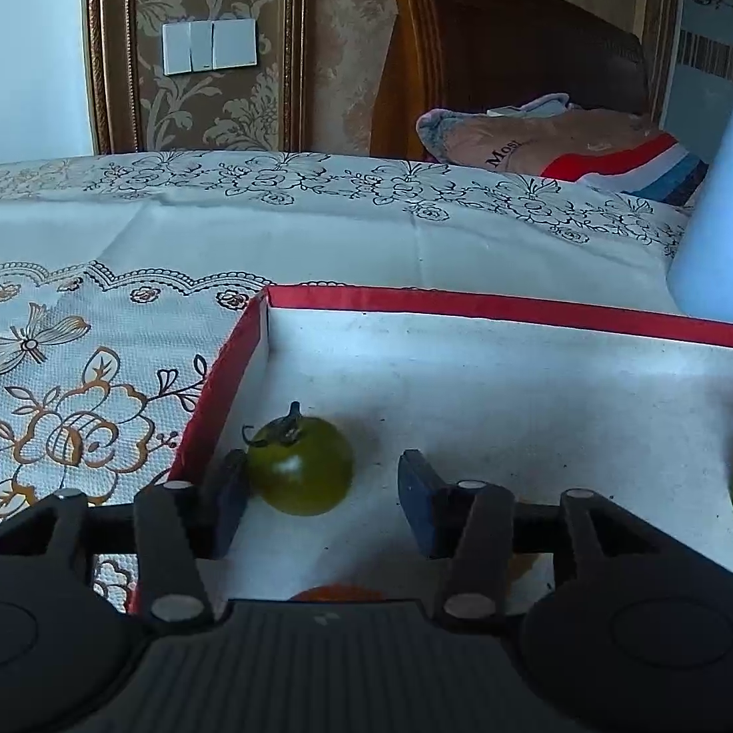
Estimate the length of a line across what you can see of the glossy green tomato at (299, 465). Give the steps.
Physical size ≈ 3.1 cm
Edge pixels: (259, 496), (342, 433)
Size in the image = √((342 - 259)² + (496 - 433)²) = 104 px
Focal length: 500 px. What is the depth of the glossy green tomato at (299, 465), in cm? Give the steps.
Depth = focal length × physical size / size in the image = 500 × 3.1 / 104 = 14.9 cm
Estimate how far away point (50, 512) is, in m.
0.086
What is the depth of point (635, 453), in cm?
18.1
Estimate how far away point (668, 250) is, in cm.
36.0
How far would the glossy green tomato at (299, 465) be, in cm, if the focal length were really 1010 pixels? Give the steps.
Depth = focal length × physical size / size in the image = 1010 × 3.1 / 104 = 30.1 cm
